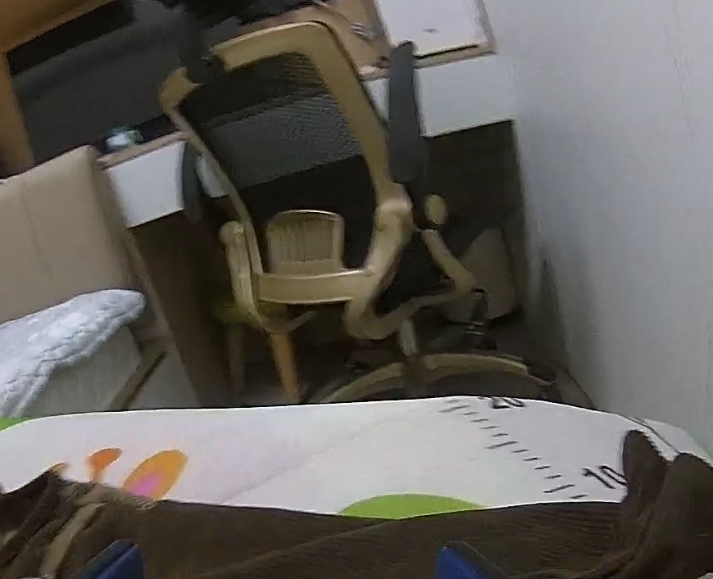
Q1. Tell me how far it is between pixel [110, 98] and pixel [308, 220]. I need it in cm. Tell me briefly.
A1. Roughly 87.5 centimeters.

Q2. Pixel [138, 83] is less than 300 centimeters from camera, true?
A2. Yes.

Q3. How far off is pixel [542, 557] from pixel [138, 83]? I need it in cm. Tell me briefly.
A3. Just about 171.0 centimeters.

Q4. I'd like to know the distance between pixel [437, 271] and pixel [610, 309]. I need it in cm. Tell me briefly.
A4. Looks like 32.8 centimeters.

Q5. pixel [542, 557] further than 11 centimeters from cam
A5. Yes.

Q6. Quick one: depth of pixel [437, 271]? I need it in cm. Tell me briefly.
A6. Close to 111.0 centimeters.

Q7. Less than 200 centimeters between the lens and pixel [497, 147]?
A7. Yes.

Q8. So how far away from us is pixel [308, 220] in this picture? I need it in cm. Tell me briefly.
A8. Roughly 115.3 centimeters.

